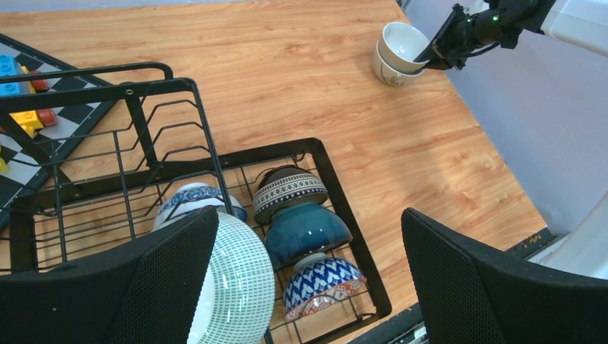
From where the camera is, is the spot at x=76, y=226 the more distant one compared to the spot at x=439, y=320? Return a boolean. true
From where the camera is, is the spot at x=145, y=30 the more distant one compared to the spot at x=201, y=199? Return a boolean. true
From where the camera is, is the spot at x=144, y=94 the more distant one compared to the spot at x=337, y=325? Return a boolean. false
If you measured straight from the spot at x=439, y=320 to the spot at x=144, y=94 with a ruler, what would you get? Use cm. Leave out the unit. 28.1
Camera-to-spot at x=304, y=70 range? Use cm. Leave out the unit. 65.0
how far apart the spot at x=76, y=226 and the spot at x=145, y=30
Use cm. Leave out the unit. 38.3
